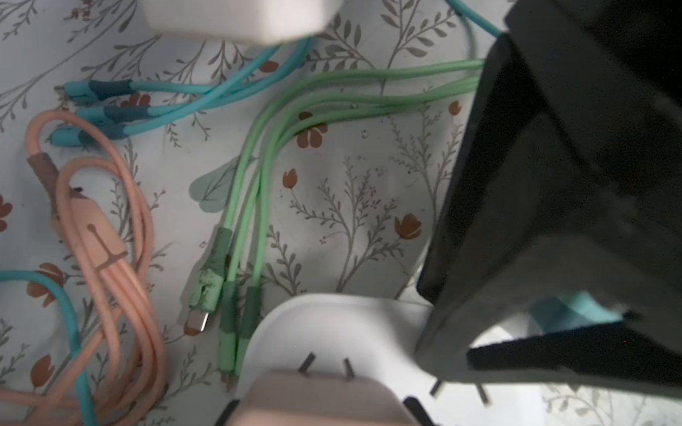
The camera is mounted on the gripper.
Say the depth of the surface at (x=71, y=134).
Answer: The surface at (x=71, y=134) appears at a camera distance of 141 mm.
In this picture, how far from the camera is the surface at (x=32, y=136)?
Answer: Along the camera's viewing axis, the surface at (x=32, y=136) is 128 mm out.
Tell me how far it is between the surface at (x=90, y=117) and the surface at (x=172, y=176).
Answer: The surface at (x=90, y=117) and the surface at (x=172, y=176) sit about 42 mm from each other.
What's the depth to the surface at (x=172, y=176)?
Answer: The surface at (x=172, y=176) is at a depth of 149 mm.
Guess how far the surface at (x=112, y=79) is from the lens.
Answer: From the lens, the surface at (x=112, y=79) is about 157 mm away.
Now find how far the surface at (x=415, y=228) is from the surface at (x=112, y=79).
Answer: The Euclidean distance from the surface at (x=112, y=79) to the surface at (x=415, y=228) measures 155 mm.
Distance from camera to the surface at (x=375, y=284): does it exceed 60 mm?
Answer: Yes
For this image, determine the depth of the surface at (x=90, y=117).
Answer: Along the camera's viewing axis, the surface at (x=90, y=117) is 143 mm out.
